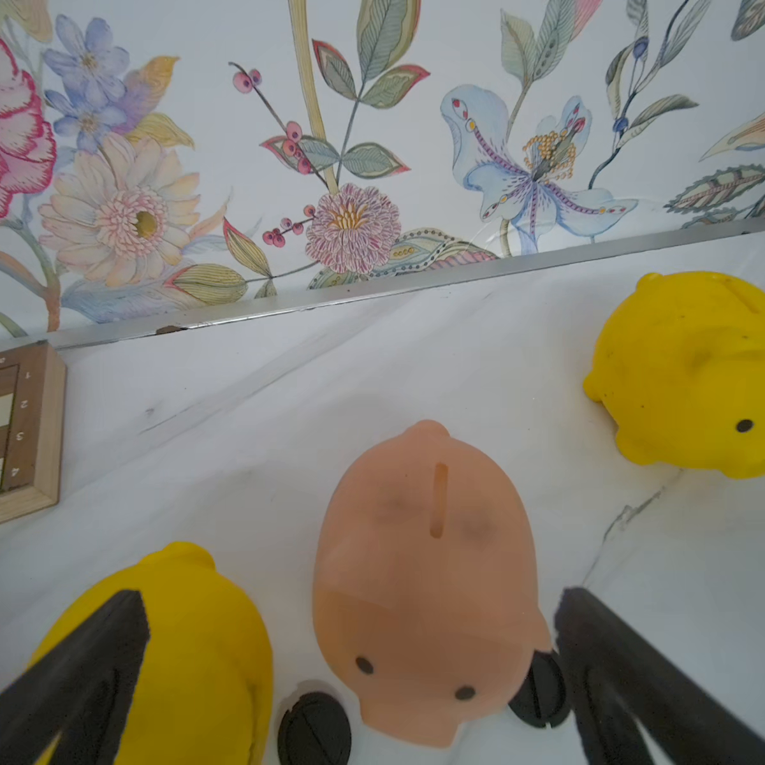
- the yellow piggy bank seen at (709, 378) depth: 21.5cm
- the peach piggy bank seen at (432, 630) breadth: 9.5cm
- lens-to-peach piggy bank seen at (432, 630) distance: 14.8cm
